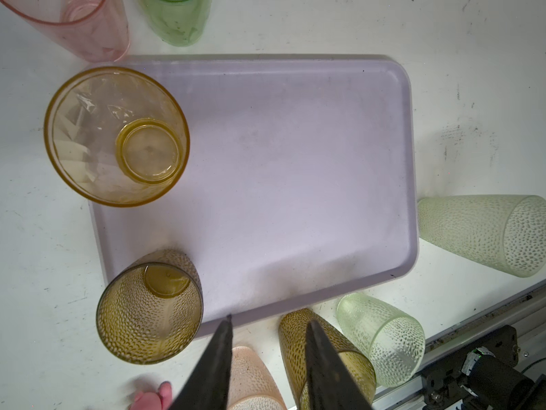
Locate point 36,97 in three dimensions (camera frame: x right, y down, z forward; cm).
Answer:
(-21.5, -9.1, 20.2)

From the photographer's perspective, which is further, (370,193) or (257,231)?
(370,193)

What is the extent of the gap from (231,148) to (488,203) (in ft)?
0.926

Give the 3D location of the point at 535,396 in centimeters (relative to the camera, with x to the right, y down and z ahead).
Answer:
(34.4, 23.5, 31.6)

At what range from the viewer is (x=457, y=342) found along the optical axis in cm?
38.1

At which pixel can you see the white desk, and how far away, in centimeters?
(474, 53), 34.2 centimeters

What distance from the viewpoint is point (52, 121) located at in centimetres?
13.6

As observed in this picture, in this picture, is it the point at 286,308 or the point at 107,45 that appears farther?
the point at 286,308

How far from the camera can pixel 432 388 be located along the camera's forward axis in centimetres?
36.7

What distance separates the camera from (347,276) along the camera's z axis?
31.1cm

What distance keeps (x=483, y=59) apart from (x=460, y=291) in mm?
337

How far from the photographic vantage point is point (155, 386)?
0.844 ft

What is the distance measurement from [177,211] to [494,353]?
1.773 feet

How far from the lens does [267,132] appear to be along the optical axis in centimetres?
26.1

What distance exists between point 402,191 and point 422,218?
0.043 m

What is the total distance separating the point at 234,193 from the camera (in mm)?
257

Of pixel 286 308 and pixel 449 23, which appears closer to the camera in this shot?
pixel 286 308

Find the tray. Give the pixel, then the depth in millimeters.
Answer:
(297, 159), 275 millimeters

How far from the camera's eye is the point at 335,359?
7.4cm
